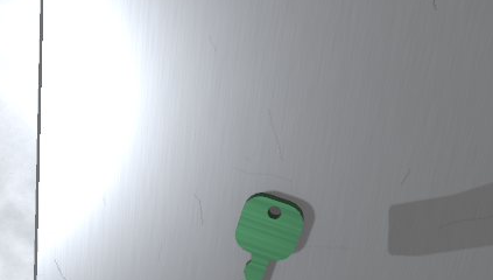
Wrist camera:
### Find the depth of the key seen at (264, 240). Use cm. Format: JSON
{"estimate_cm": 17.2}

### Is the point at (420, 26) or the point at (15, 107) the nearer one? Format: JSON
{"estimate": "point at (420, 26)"}

### What distance separates the point at (62, 177) from the camera (cm)? Format: JSON
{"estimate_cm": 18.2}

### depth of the point at (306, 109)
Use cm. Format: JSON
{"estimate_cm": 16.5}

### Between the key seen at (264, 240) and the point at (420, 26), what's the distance (cm)? Format: JSON
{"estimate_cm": 7.4}

